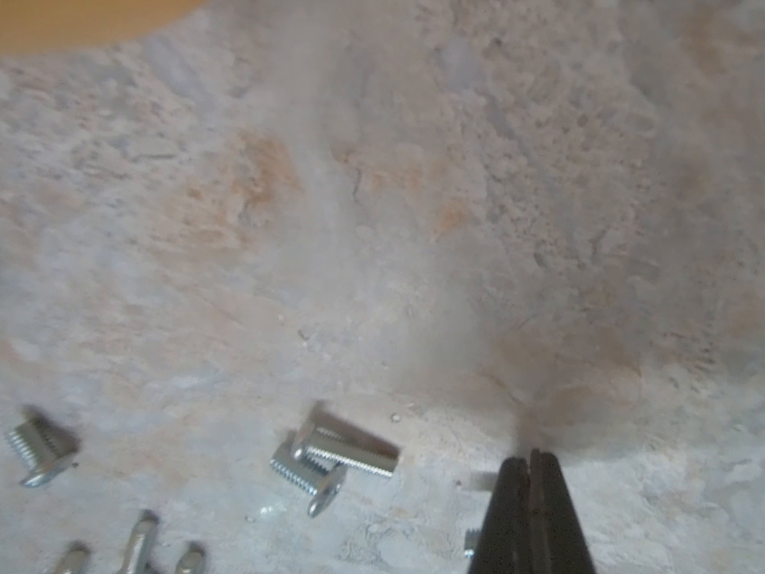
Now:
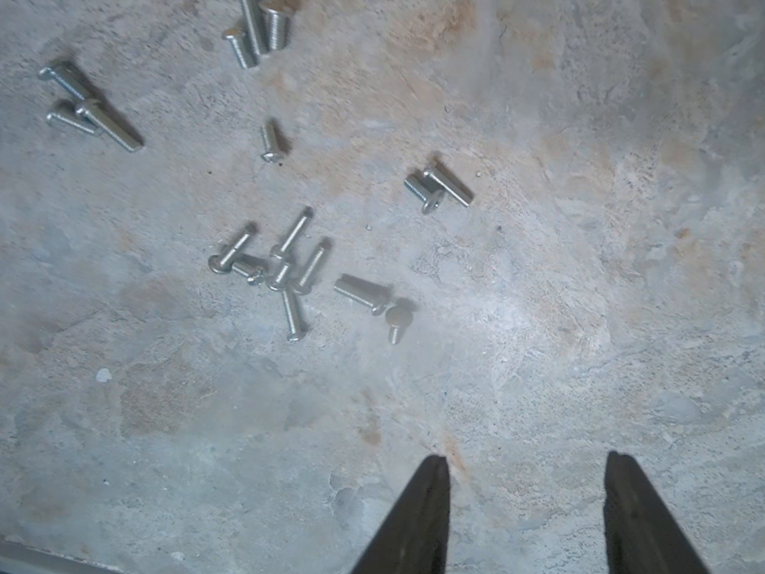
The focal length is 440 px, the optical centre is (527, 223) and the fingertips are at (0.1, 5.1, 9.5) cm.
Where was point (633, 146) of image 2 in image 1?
[666, 322]
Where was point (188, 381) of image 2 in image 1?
out of view
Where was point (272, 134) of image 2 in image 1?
[41, 428]
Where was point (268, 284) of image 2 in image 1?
out of view
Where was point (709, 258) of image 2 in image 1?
out of view
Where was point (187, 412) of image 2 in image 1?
out of view
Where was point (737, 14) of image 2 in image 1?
out of view
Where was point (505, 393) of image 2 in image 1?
out of view
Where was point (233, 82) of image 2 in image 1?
out of view
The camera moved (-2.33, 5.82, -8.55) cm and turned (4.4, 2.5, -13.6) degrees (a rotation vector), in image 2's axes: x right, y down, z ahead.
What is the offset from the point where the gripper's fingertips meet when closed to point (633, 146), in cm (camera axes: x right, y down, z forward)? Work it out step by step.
Same point in image 1: (666, 322)
Lens distortion: small
With the camera's turn undone = (666, 322) rotated by (-4.4, -2.5, 13.6) degrees = (617, 385)
Disparity in y = 385 - 146 = 239 px
Pixels from centre = 385 - 223 = 162 px
Depth = (focal length * move down - pixels from centre * move ahead) / disparity = (440 * 5.82 - 162 * (-8.55)) / 239 = (2560.8 - (-1385.1)) / 239 = 3945.9 / 239 = 16.5 cm
Right of the camera ~ 4.0 cm
Down from the camera ~ -2.7 cm
Offset = (right, down, depth) - fingertips = (4.0, -2.7, 16.5) - (0.1, 5.1, 9.5) = (3.9, -7.8, 7.0) cm
Between the fingers? no
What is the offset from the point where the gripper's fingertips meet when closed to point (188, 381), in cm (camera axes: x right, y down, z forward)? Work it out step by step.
Same point in image 1: out of view, so can't triangulate
Estimated depth ~ 22.0 cm
Right of the camera ~ -16.9 cm
Down from the camera ~ 7.3 cm
Offset = (right, down, depth) - fingertips = (-16.9, 7.3, 22.0) - (0.1, 5.1, 9.5) = (-17.0, 2.2, 12.5) cm
Between the fingers? no
